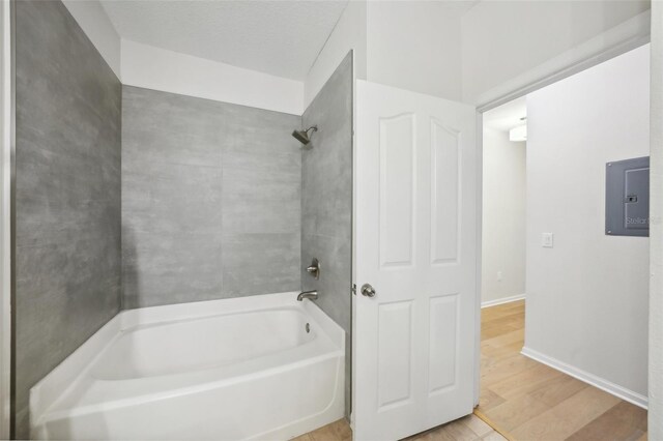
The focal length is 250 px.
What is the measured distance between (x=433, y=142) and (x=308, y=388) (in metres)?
1.54

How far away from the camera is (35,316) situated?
99 cm

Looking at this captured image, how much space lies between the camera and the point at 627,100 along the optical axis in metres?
1.72

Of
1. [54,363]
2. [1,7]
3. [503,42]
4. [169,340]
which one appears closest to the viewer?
[1,7]

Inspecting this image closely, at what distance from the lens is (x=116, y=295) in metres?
1.71

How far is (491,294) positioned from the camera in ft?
11.3

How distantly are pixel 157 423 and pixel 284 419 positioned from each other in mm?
588

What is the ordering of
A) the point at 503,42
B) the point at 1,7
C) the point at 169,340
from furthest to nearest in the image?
1. the point at 169,340
2. the point at 503,42
3. the point at 1,7

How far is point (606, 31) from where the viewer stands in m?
0.97

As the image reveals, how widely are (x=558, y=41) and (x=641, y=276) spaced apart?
1.67m

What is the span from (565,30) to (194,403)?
2.39 meters

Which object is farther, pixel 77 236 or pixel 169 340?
pixel 169 340

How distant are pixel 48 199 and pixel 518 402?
286cm

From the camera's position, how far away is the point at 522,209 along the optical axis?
3709 mm

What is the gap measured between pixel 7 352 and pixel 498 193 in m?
4.52

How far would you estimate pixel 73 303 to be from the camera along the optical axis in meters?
1.23

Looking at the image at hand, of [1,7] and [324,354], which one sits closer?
[1,7]

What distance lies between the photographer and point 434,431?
1.43 metres

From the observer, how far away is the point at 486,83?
1.43 m

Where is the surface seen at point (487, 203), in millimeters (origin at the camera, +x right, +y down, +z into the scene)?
(2182, -239, 3434)

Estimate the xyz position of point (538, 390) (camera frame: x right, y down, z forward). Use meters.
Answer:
(1.48, 1.22, 1.76)

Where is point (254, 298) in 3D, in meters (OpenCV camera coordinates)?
(-0.67, 0.68, 2.14)
